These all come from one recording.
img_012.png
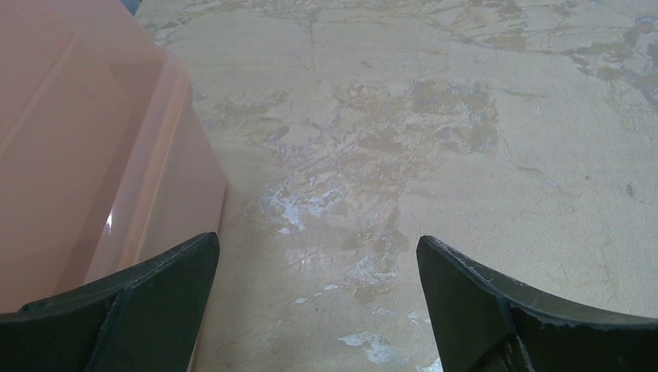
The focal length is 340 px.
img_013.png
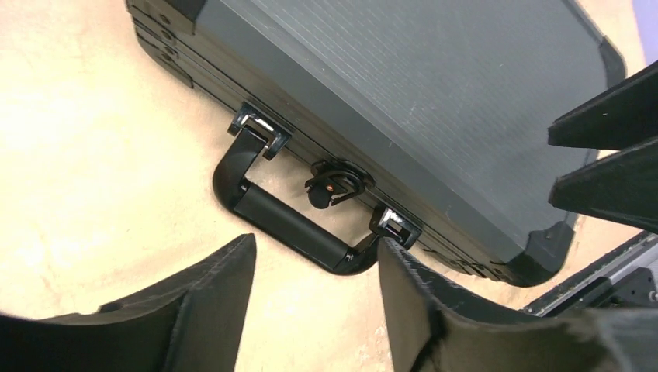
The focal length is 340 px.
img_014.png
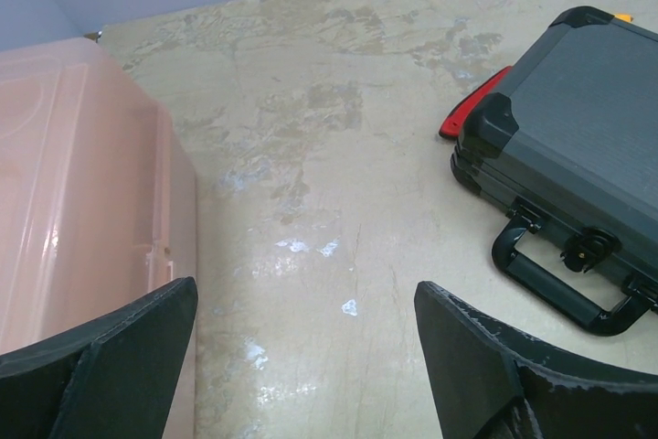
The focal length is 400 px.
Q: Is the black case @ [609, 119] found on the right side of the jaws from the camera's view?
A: Yes
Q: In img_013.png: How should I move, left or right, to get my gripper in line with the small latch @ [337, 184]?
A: Right
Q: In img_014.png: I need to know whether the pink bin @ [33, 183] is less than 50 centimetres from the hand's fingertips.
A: Yes
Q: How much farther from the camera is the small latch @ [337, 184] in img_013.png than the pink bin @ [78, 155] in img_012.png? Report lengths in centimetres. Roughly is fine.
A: 11 centimetres
